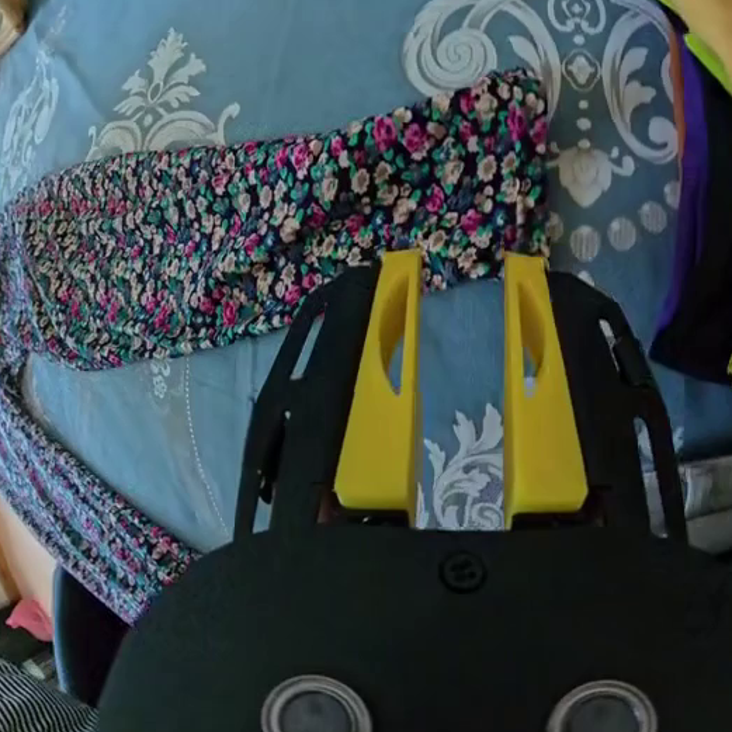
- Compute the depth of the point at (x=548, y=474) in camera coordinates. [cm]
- Around 6.4 cm.
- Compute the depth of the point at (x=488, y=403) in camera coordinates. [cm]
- Around 18.4 cm.
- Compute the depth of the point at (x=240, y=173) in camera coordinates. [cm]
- Around 21.2 cm.
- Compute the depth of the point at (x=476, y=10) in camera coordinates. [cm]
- Around 15.0 cm.
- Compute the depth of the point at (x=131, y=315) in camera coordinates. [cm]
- Around 26.7 cm.
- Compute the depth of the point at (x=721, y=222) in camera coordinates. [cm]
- Around 9.2 cm.
